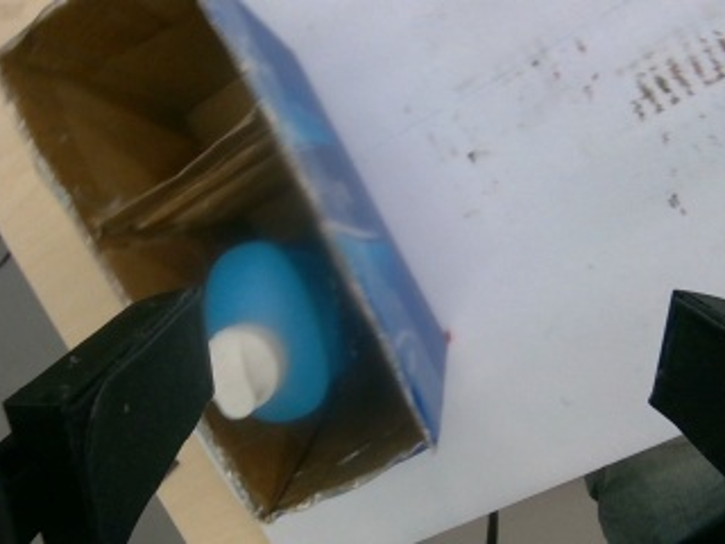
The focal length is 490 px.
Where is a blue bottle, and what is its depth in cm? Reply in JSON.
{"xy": [268, 341], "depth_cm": 19.5}
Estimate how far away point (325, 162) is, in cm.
25.8
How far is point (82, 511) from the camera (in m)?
0.061
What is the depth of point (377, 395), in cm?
32.9
